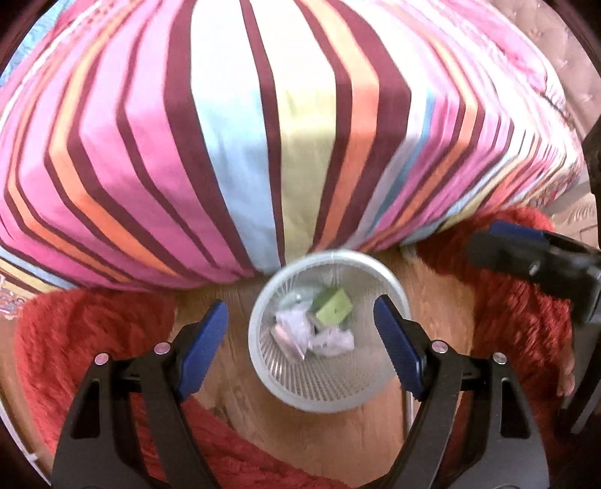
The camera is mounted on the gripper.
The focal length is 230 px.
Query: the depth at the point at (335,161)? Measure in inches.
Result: In camera coordinates, the point at (335,161) has a depth of 5.3 inches.
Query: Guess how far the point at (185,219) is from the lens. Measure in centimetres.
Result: From where the picture was taken, the point at (185,219) is about 14.2 centimetres away.
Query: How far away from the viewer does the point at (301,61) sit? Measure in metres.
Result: The range from the camera to the point at (301,61) is 0.086 metres.
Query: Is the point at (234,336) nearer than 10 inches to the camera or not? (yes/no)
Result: no
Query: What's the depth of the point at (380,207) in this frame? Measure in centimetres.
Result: Measured from the camera, the point at (380,207) is 20.6 centimetres away.
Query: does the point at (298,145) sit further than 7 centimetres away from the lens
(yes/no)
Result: yes
